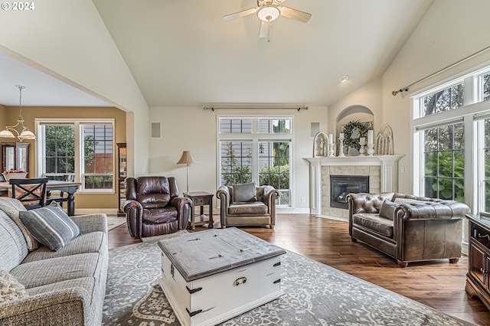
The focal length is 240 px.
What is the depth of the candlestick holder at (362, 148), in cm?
513.7
